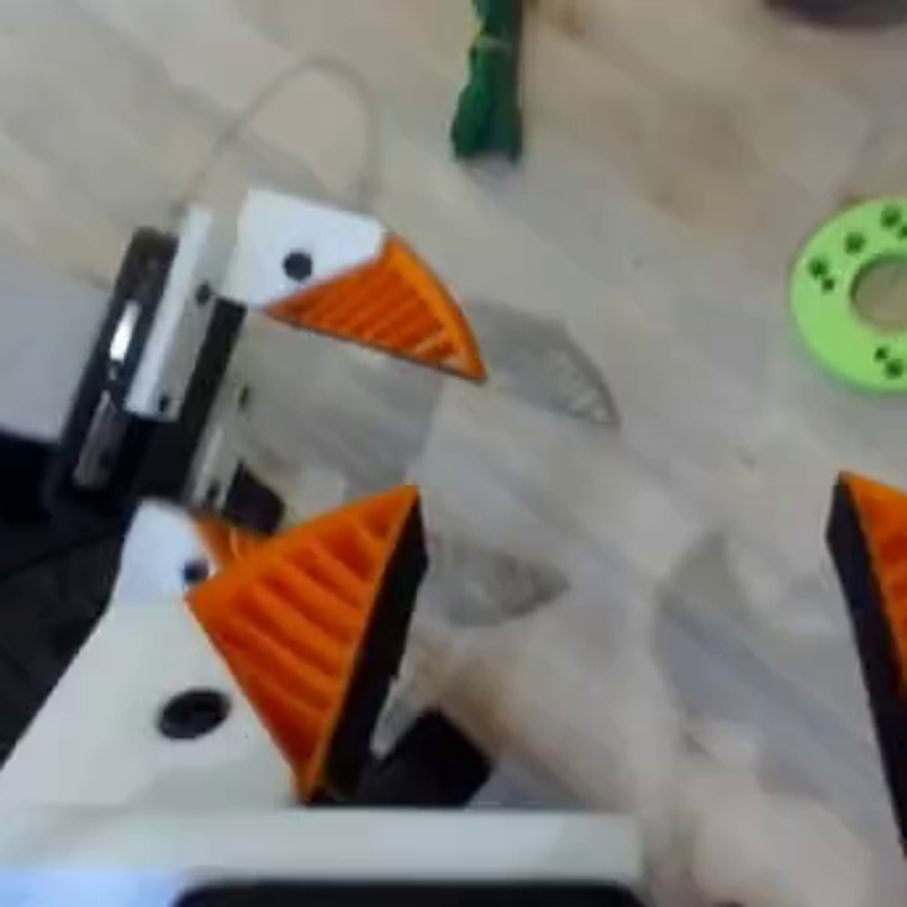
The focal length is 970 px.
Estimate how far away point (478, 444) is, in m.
0.493
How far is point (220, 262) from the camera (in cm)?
32.9
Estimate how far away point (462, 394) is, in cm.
49.6
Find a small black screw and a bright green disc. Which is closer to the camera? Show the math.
Small black screw: at (196, 710), depth: about 16.7 cm
Bright green disc: at (887, 359), depth: about 43.0 cm
Comparison: 16.7 < 43.0
Answer: small black screw
